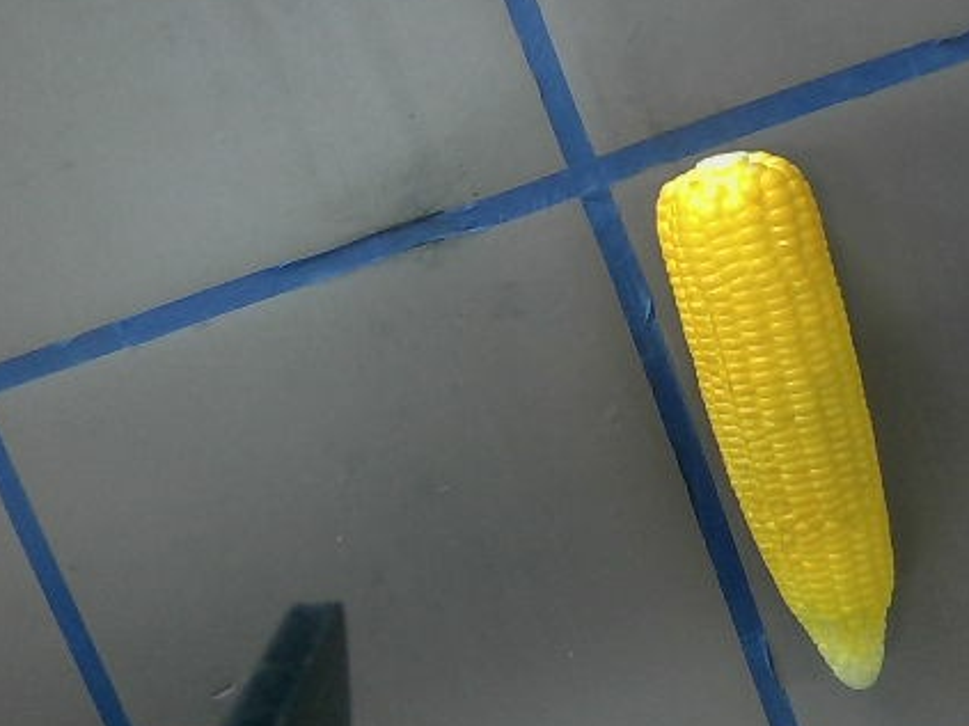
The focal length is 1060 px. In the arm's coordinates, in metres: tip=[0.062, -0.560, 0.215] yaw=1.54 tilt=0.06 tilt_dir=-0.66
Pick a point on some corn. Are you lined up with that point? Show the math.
Corn: at (759, 298)
Where the gripper would land: (635, 319)
Error right in the picture ≈ 0.036 m
Error up in the picture ≈ 0.017 m
Picture right, in the arm's axes = (cos(yaw), sin(yaw)) = (cos(1.54), sin(1.54)) = (0.031, 1.000)
Picture up, in the arm's axes = (-sin(yaw), cos(yaw)) = (-1.000, 0.031)
Move = error right × picture right + error up × picture up = 0.036 × (0.031, 1.000) + 0.017 × (-1.000, 0.031) = (-0.016, 0.037) m
Target = tip + move = (0.062, -0.560) + (-0.016, 0.037) = (0.046, -0.523) m
Distance to move = √((-0.016)² + 0.037²) = 0.040 m
Lined up (within 0.02 m)? 0.040 ≥ 0.02, so no
